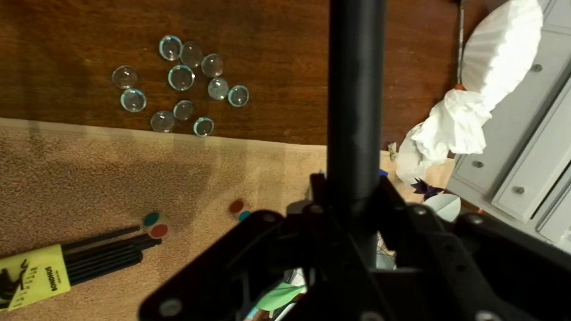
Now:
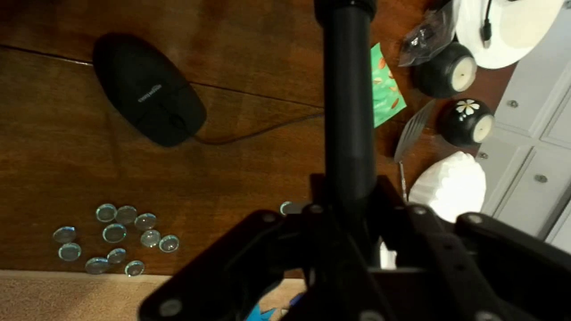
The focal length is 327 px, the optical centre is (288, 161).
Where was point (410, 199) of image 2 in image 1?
[467, 54]
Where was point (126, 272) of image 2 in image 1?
[196, 130]
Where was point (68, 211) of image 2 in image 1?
[126, 45]
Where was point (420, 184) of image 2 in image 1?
[480, 34]
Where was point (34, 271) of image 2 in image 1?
[94, 126]
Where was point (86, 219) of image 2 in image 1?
[147, 57]
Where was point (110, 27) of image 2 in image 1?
out of view
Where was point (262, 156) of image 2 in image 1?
out of view
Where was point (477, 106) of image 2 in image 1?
out of view
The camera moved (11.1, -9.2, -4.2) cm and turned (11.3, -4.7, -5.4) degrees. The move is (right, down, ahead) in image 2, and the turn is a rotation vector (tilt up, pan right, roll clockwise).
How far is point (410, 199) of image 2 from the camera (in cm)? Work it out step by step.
Match in image 1: (467, 54)
Lens distortion: small
Without the rotation = (467, 54) rotated by (-11.3, 4.7, 5.4) degrees = (502, 137)
Parallax in x = 502 - 410 = 92 px
Pixels from centre = 502 - 288 = 214 px
Depth = (focal length * move right - pixels from centre * move ahead) / parallax = (327 * 11.1 - 214 * (-4.2)) / 92 = (3629.7 - (-898.8)) / 92 = 4528.5 / 92 = 49.2 cm
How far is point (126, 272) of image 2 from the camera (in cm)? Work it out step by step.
Match in image 1: (196, 130)
Lens distortion: small
Without the rotation = (196, 130) rotated by (-11.3, 4.7, 5.4) degrees = (225, 187)
Parallax in x = 225 - 126 = 99 px
Pixels from centre = 225 - 288 = -63 px
Depth = (focal length * move right - pixels from centre * move ahead) / parallax = (327 * 11.1 - (-63) * (-4.2)) / 99 = (3629.7 - 264.6) / 99 = 3365.1 / 99 = 34.0 cm
